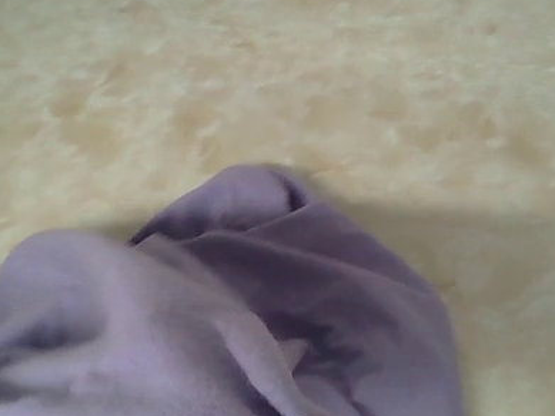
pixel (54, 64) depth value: 59 centimetres
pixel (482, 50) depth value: 49 centimetres
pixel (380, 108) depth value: 47 centimetres
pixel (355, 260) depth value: 37 centimetres
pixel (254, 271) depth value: 37 centimetres
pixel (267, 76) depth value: 52 centimetres
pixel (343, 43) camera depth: 53 centimetres
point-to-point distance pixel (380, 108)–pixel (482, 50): 11 centimetres
